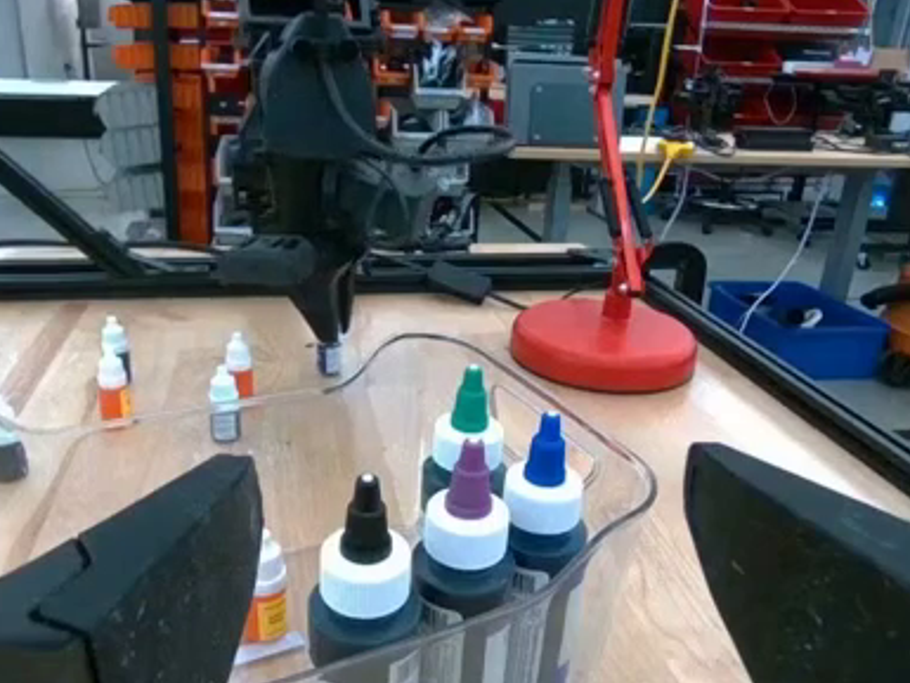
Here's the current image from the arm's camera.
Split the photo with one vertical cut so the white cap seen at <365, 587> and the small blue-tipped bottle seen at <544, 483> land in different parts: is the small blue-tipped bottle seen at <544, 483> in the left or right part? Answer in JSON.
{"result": "right"}
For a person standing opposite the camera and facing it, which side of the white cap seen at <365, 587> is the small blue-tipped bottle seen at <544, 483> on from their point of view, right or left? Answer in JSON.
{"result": "left"}
